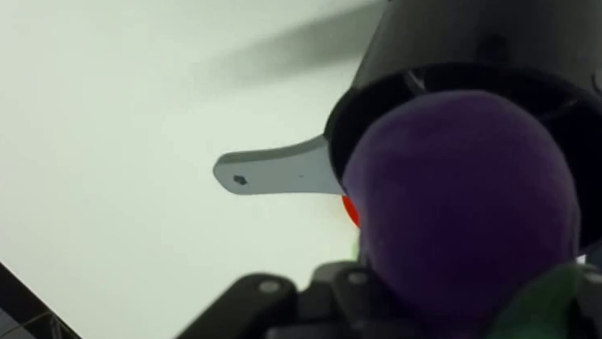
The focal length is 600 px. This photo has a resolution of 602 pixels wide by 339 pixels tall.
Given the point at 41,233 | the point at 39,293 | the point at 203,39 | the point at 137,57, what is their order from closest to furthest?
the point at 203,39, the point at 137,57, the point at 41,233, the point at 39,293

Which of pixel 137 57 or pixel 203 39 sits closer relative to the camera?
pixel 203 39

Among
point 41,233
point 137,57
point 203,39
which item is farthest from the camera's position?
point 41,233

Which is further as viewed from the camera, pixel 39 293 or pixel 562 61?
pixel 39 293

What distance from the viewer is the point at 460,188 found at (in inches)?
5.08

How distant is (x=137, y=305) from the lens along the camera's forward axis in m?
0.590

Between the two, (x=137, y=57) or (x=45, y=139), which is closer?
(x=137, y=57)

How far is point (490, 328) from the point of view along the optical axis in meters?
0.122

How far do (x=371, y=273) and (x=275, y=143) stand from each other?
0.822ft

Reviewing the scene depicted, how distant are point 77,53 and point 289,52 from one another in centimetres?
15.0

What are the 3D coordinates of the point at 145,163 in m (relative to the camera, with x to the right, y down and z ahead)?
(-0.113, -0.004, 0.438)

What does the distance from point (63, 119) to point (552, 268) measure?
0.392 meters

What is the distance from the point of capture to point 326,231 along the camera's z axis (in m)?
0.412

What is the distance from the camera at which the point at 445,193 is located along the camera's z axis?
129mm

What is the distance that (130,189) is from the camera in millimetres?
467

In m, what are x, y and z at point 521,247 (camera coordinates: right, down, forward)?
(0.046, 0.016, 0.124)

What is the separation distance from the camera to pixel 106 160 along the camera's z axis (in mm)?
454

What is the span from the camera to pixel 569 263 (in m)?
0.126

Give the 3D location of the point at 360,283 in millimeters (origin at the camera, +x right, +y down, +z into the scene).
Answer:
(13, 24, 126)

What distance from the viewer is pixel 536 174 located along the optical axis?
0.127 meters

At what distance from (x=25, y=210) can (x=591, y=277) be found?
0.523 meters

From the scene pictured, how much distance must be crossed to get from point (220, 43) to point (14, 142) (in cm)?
23.5

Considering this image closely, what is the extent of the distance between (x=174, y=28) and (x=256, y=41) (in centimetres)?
5.1
